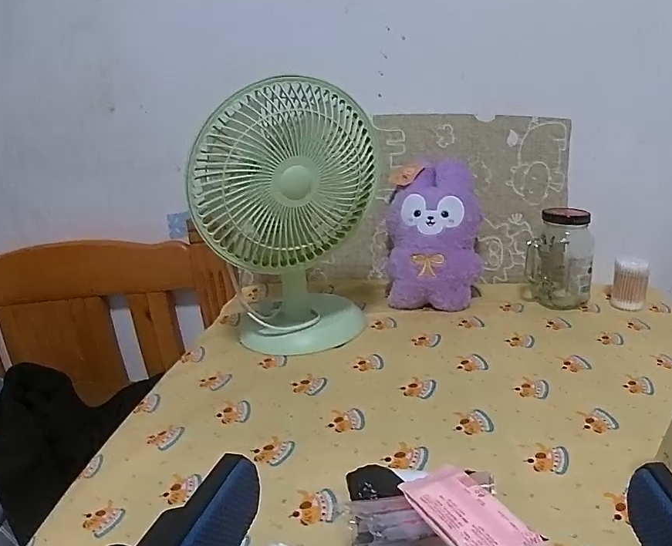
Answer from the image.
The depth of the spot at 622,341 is 508 mm.
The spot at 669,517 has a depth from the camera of 70 mm.
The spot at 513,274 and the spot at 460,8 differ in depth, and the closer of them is the spot at 460,8.
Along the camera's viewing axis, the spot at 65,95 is 786 mm out.
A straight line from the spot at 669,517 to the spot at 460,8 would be 748 mm long.
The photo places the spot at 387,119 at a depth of 718 mm.
